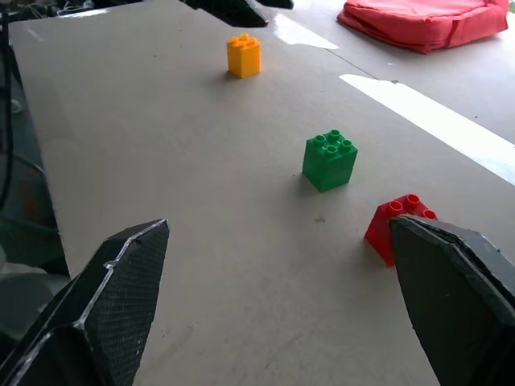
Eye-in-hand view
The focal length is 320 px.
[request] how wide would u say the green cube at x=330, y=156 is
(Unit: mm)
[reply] My estimate is 51 millimeters.
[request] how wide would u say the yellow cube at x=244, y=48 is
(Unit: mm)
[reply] My estimate is 40 millimeters.
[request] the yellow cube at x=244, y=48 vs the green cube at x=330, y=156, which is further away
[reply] The yellow cube is more distant.
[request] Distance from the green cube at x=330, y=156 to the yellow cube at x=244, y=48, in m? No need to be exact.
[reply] Somewhere around 0.21 meters.
